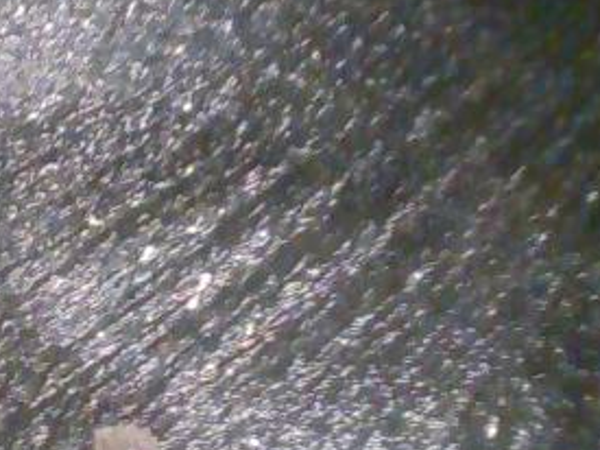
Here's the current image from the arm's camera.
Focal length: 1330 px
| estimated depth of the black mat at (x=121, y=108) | 372 millimeters. |
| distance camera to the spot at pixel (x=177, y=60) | 376 millimeters. |
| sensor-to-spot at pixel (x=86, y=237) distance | 366 millimeters. |
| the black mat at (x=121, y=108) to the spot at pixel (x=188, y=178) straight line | 27 millimeters. |
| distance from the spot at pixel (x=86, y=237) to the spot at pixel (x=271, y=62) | 73 millimeters. |
